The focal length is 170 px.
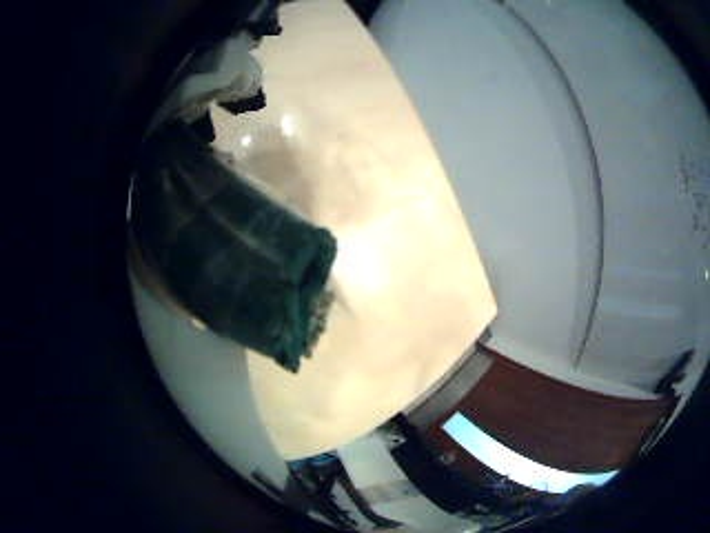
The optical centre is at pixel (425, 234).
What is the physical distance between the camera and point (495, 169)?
1.940 ft

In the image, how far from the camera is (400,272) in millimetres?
171

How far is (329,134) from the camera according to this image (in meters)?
0.129

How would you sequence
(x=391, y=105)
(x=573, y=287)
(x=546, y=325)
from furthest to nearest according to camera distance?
1. (x=546, y=325)
2. (x=573, y=287)
3. (x=391, y=105)

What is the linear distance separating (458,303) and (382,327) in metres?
0.107

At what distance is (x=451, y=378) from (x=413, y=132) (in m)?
1.746

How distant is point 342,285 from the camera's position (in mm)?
139

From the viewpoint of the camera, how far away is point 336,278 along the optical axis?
0.447 ft

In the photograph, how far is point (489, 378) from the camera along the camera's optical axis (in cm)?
104.5

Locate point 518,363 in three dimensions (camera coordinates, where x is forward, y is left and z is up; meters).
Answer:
(0.957, -0.699, -0.976)

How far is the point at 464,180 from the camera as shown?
2.409 ft

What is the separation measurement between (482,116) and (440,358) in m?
0.699

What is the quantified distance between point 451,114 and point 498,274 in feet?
2.748

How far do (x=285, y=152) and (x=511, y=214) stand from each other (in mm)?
718

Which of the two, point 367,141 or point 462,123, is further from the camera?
point 462,123

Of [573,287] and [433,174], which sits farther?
[573,287]

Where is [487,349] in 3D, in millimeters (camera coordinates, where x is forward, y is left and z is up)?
(1213, -528, -998)

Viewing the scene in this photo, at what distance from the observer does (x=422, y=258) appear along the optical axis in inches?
7.34

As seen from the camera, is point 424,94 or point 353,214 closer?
point 353,214

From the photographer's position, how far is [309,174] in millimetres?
122

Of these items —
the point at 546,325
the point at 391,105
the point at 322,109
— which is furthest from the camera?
the point at 546,325

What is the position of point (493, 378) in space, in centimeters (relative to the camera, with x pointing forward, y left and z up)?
(102.5, -55.3, -117.8)

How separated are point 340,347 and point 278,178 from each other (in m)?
0.167
